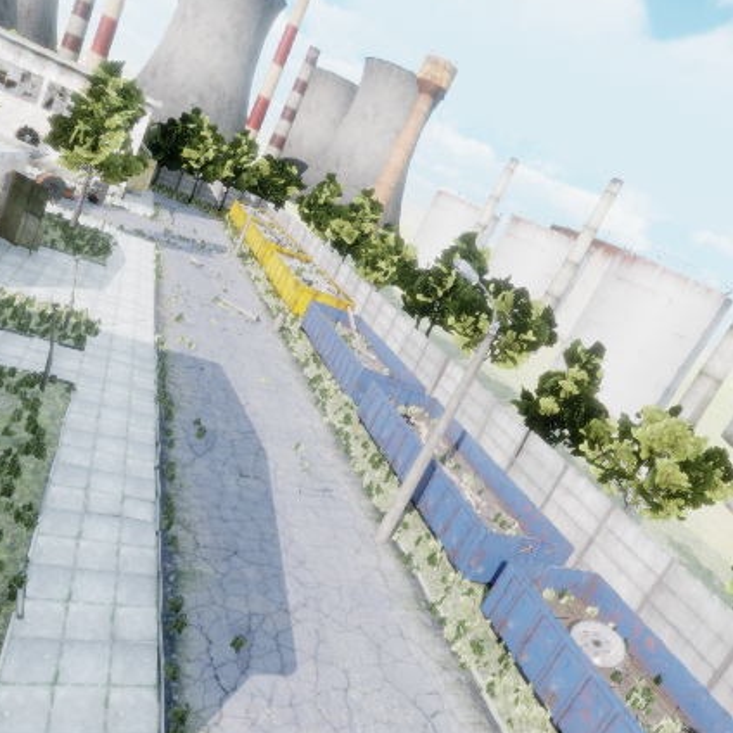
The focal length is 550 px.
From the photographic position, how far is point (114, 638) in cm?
1250

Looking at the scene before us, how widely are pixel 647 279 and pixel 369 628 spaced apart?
183 ft

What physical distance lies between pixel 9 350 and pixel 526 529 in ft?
71.9

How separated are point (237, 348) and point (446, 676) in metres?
20.5

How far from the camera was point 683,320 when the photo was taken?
59.7m

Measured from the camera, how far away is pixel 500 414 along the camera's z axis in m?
30.8

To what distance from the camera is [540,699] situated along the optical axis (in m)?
17.1

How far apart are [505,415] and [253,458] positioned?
14.7 meters

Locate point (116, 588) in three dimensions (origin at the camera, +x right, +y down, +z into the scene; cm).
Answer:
(-606, 530, 1365)

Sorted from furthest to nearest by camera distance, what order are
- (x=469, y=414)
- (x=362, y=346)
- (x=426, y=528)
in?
(x=362, y=346), (x=469, y=414), (x=426, y=528)

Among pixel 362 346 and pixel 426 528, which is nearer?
pixel 426 528

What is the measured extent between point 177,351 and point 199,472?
991 cm

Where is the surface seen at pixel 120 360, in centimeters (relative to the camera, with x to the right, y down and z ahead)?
(-1081, -34, 2387)

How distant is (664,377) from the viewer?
61794 mm

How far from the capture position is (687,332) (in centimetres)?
6019

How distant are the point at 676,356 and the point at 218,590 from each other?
59645 mm

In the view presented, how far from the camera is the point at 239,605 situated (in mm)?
14976

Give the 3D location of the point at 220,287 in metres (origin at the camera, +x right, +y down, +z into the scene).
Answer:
(-11.15, -6.09, 41.22)

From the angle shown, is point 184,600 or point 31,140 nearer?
point 184,600

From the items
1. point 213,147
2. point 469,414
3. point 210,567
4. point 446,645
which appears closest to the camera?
point 210,567

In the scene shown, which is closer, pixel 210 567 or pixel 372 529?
pixel 210 567

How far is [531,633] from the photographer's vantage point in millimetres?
17599

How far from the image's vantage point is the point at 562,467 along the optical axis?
26773mm
